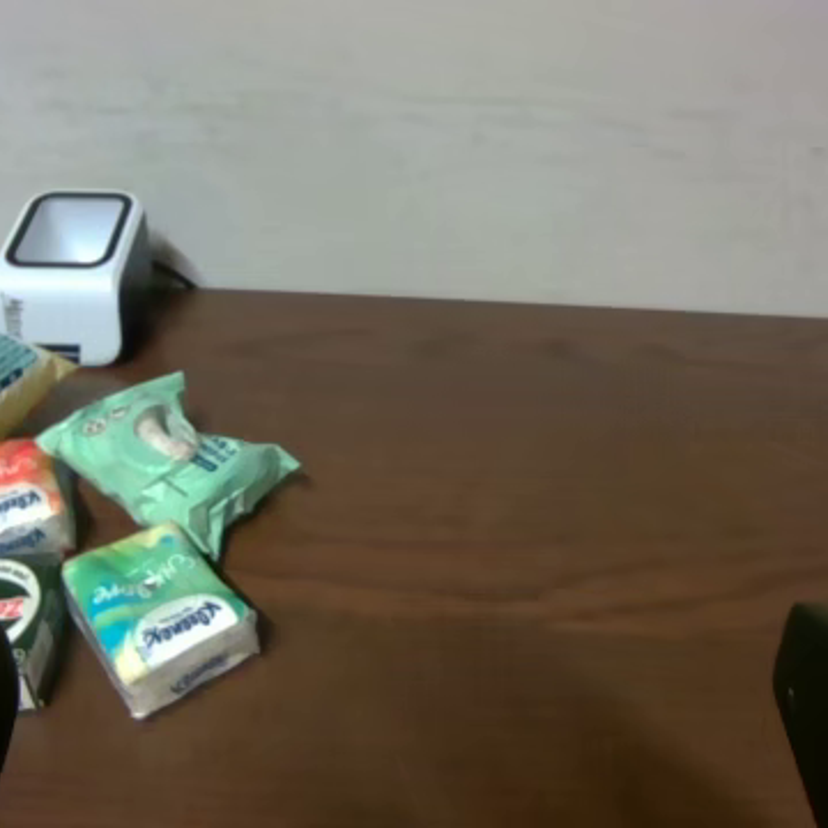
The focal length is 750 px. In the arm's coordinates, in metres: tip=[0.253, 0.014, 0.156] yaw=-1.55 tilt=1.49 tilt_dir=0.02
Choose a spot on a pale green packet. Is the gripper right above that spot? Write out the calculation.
Pale green packet: at (189, 479)
Spot straight below the gripper: below the image
Offset right in the image ~ -0.089 m
Offset up in the image ~ 0.213 m
Image right, in the arm's axes = (cos(yaw), sin(yaw)) = (cos(-1.55), sin(-1.55)) = (0.021, -1.000)
Image up, in the arm's axes = (-sin(yaw), cos(yaw)) = (1.000, 0.021)
Move = offset right * image right + offset up * image up = -0.089 * (0.021, -1.000) + 0.213 * (1.000, 0.021) = (0.211, 0.093) m
Target = tip + move = (0.253, 0.014) + (0.211, 0.093) = (0.464, 0.107) m
Length of the move = sqrt(0.211**2 + 0.093**2) = 0.231 m
Lined up (within 0.02 m)? 0.231 >= 0.02, so no
